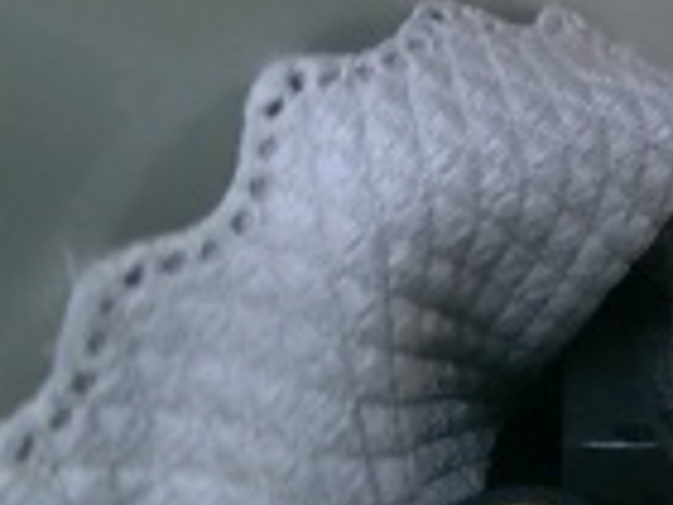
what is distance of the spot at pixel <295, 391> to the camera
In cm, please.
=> The spot at pixel <295, 391> sits about 8.8cm away.
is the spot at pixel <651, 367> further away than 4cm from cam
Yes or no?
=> Yes
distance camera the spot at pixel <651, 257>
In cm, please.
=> Depth: 9.3cm.
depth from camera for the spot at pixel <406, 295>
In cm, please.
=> Looks like 8.6cm.
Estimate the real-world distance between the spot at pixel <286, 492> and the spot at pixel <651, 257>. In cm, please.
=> Looks like 3.8cm.
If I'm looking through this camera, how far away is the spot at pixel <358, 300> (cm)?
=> Roughly 8.6cm.
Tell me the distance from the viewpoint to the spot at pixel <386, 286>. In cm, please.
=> Its depth is about 8.6cm.
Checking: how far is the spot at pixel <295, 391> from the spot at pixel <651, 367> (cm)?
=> My estimate is 2.9cm.
